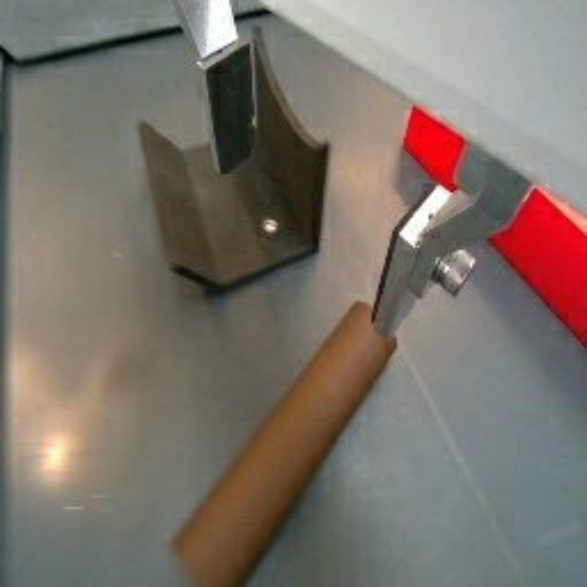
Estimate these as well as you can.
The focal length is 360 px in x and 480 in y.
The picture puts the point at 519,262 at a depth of 26.5 centimeters.
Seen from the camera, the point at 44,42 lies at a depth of 38.0 centimeters.
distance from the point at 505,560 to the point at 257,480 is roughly 13.3 centimeters
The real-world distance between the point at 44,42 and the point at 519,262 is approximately 48.5 centimeters.
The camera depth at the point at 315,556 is 18.4 centimeters.
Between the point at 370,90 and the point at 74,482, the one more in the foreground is the point at 74,482.
